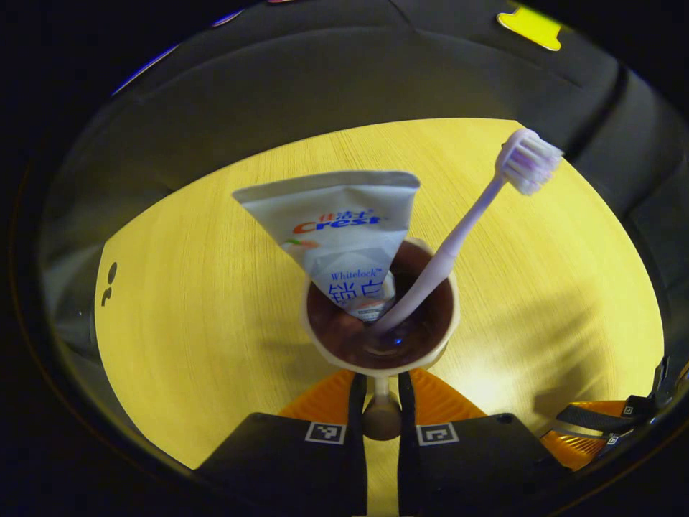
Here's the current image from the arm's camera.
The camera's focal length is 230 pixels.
Q: I need the actual distance from the point at (308, 324) to the point at (405, 393), not the on-screen one. Answer in inches.
A: Estimated: 2.4 inches.
Q: Give the pixel coordinates of a pale toothbrush.
A: (471, 215)
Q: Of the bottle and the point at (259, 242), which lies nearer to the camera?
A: I don't see the bottle anywhere in the frame.
Q: Give me the range from the camera to the point at (275, 341). Answer in inches.
A: I'd estimate 7.6 inches.
Q: The cream cup — depth? Answer in inches.
A: Depth: 3.6 inches.
Q: is there a white toothpaste tube here
A: Yes
